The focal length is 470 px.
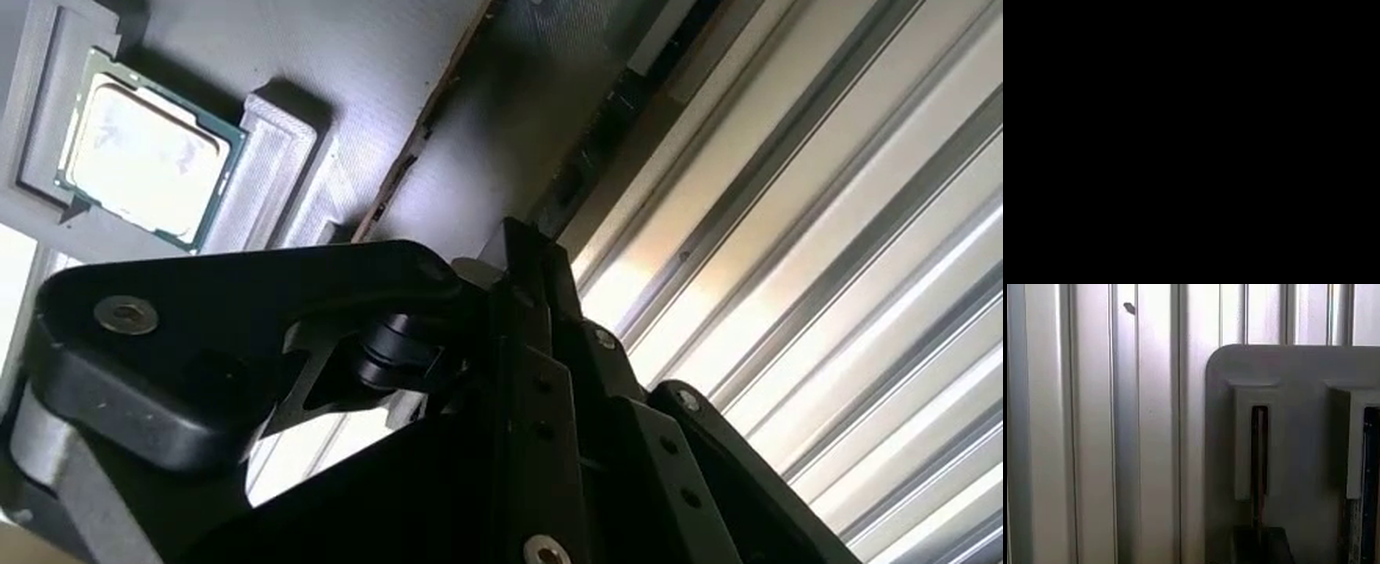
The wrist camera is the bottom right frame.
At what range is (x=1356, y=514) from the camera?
0.167 m

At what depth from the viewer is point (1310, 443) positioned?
16.6cm

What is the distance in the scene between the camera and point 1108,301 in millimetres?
169

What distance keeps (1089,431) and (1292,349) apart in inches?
3.11

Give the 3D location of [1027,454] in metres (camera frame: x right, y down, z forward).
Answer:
(-0.060, 0.011, 0.176)

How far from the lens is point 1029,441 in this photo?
0.176 metres

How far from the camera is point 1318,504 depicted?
0.170 meters

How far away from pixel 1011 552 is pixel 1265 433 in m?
0.105

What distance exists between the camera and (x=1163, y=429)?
17.5cm

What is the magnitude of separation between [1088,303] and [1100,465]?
5.9 cm

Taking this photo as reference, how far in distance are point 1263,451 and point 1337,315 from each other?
57 mm

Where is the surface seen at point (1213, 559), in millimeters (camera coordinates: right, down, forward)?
(8, 50, 175)

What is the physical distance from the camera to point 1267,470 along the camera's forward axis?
0.539 ft

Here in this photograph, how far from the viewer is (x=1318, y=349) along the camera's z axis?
16.3cm

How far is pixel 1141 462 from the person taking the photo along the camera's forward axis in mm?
177

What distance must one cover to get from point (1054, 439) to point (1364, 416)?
11.0 cm

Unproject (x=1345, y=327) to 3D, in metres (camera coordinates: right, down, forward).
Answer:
(0.056, -0.036, 0.169)

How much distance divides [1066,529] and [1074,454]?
2.8cm
